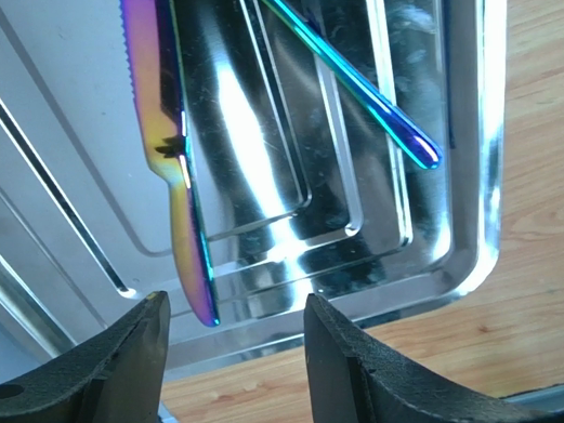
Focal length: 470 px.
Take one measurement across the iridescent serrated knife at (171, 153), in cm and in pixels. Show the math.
Physical size: about 1.9 cm
Edge pixels: (146, 157), (188, 151)
Size in pixels = sqrt((188 - 146)^2 + (157 - 151)^2) = 42 px
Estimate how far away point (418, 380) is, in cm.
8.2
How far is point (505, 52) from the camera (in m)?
0.19
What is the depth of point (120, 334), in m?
0.10
